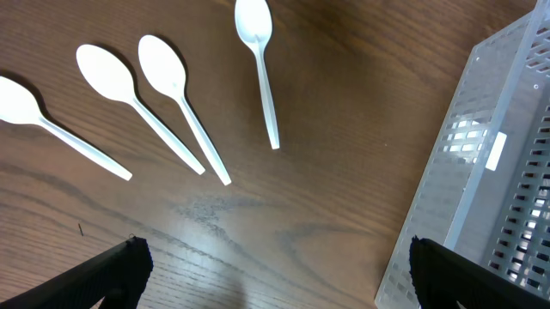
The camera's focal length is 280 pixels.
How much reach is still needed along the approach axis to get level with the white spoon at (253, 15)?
0.251 metres
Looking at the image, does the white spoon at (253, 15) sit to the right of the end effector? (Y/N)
N
